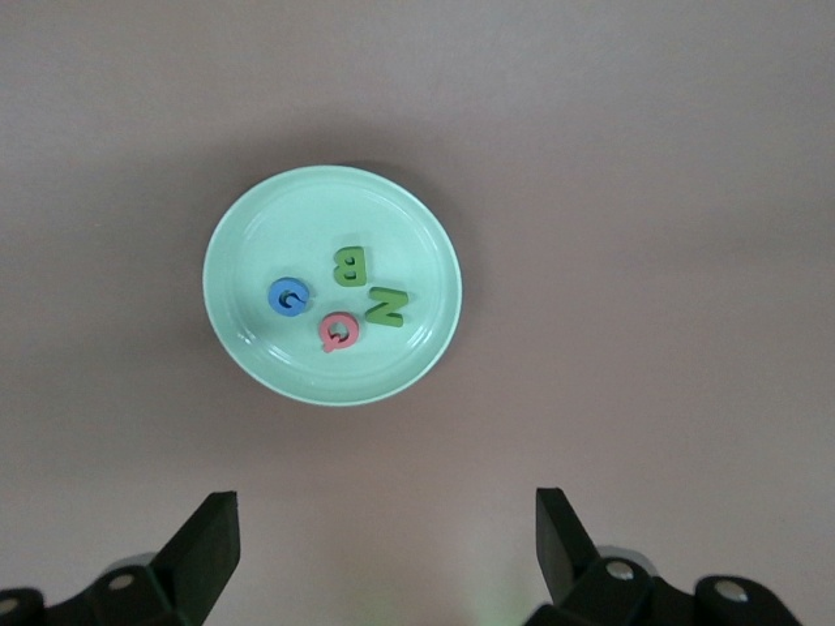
How far is the green plate at (249,215) from the end effector fingertips?

27.8 cm, roughly.

